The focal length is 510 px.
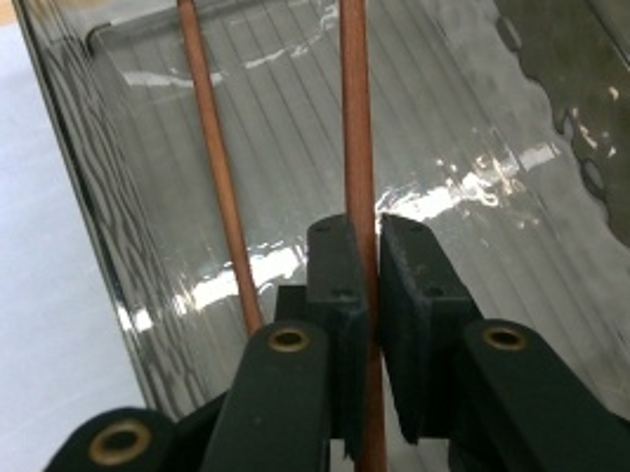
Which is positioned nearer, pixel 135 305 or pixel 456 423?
pixel 456 423

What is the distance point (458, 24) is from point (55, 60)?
6.14 inches

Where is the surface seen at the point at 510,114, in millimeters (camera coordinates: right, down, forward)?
(79, -49, 202)

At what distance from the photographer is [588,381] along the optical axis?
189mm

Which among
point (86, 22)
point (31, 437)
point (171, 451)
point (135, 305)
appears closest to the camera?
point (171, 451)

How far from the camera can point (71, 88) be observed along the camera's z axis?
0.527 ft

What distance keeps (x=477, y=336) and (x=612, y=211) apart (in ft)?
0.42

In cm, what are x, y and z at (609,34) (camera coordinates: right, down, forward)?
(8.8, -6.0, 14.8)

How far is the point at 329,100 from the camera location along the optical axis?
215 millimetres

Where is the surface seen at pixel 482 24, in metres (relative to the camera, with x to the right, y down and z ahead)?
(0.066, -0.083, 0.197)

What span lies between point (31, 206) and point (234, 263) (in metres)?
0.09

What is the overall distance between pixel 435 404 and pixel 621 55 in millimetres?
125

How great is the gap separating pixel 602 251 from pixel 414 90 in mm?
99

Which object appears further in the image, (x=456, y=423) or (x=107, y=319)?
(x=107, y=319)

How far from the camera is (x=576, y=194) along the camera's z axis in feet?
0.60

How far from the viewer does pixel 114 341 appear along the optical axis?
18.8 cm

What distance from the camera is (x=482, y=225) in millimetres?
204

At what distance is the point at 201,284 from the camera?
0.19 metres

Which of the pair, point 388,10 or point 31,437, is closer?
point 31,437

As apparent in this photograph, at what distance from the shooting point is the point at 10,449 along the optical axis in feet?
0.58

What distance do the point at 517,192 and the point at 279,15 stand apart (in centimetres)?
12.9

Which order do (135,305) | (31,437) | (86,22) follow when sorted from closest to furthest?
(135,305), (31,437), (86,22)

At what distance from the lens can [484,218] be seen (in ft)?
0.67
